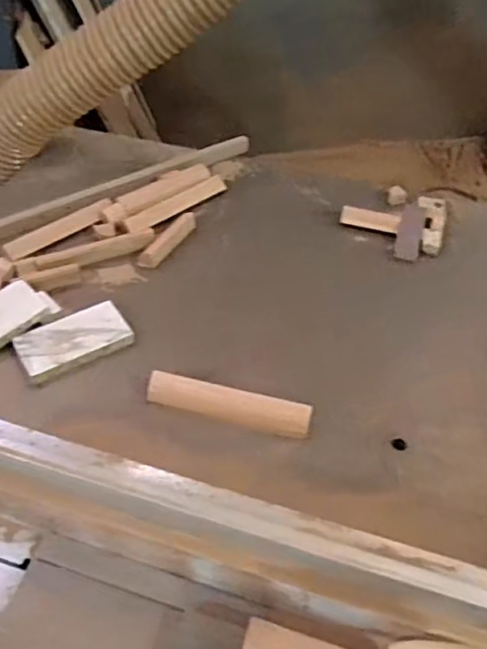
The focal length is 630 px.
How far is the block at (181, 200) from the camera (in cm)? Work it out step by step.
Endpoints: (125, 230), (224, 182)
Actual span ≈ 16.3 cm
Span in the image = √((224 − 125)² + (230 − 182)²) = 110 px
Depth = focal length × actual span / span in the image = 630 × 16.3 / 110 = 93.4 cm
